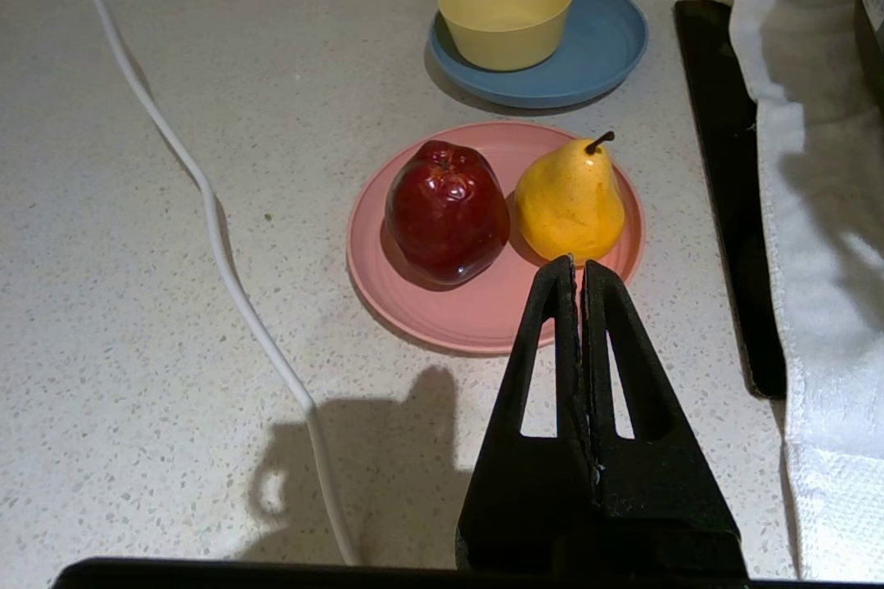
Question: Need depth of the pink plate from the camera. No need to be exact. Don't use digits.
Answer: thirty-five centimetres

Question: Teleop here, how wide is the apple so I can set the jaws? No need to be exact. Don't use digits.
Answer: seven centimetres

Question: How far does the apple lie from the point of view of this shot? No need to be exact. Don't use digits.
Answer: thirty centimetres

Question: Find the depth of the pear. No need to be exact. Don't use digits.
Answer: thirty-two centimetres

